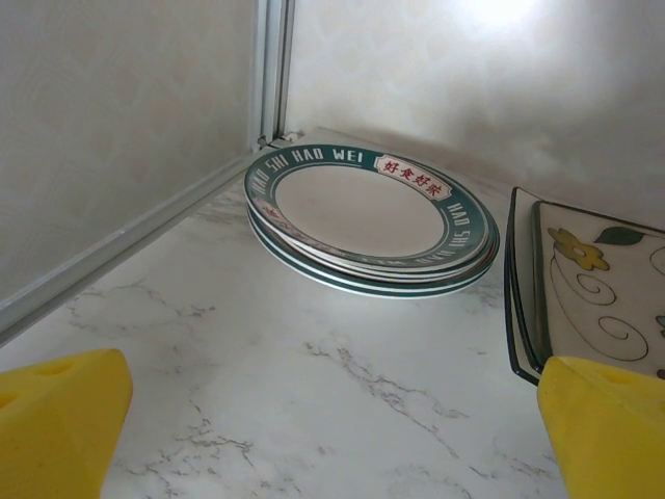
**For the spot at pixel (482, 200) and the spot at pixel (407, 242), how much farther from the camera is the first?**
138 mm

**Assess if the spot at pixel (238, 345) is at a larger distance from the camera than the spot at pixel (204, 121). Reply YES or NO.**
NO

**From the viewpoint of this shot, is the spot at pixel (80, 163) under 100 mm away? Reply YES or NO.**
NO

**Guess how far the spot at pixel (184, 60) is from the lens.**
368 mm

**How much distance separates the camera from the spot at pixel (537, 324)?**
230 mm

